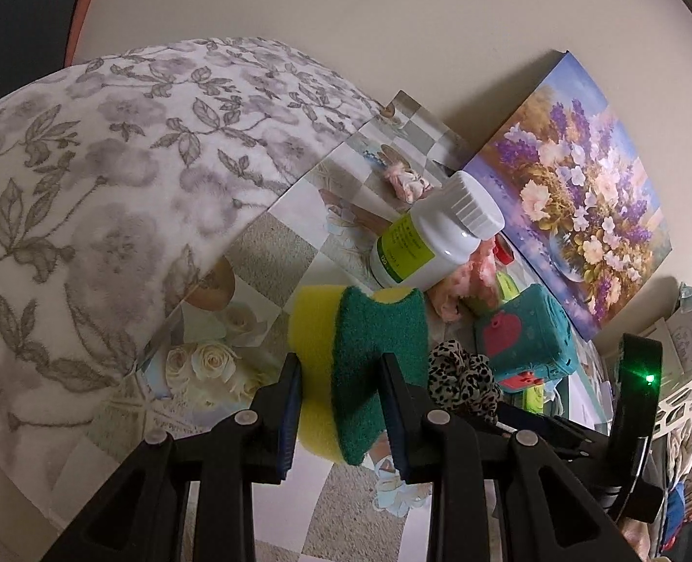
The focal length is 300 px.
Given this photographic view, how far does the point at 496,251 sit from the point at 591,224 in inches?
11.81

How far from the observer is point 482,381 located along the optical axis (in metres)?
0.186

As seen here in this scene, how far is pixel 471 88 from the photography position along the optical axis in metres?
0.471

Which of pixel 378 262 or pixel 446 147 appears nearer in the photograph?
pixel 378 262

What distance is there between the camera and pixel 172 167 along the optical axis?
17.7 cm

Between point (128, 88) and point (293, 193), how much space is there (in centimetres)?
21.1

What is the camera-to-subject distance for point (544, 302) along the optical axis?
0.218 m

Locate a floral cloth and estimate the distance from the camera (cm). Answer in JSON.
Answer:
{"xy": [96, 194], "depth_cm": 13.3}

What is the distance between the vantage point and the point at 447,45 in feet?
1.400

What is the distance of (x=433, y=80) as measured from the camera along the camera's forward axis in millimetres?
483

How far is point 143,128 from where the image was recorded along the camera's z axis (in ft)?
0.583

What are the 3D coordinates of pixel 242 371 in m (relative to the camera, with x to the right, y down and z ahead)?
(-0.053, 0.046, 0.141)

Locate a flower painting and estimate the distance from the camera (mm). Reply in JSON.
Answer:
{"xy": [573, 194], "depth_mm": 454}

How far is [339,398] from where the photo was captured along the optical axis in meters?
0.096

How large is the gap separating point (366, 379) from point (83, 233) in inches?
6.71

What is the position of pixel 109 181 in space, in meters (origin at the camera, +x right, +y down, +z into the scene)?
(-0.155, -0.066, 0.142)

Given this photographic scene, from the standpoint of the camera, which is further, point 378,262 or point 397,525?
point 378,262

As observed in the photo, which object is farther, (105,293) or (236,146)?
(236,146)

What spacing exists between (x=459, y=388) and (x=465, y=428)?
0.133 metres
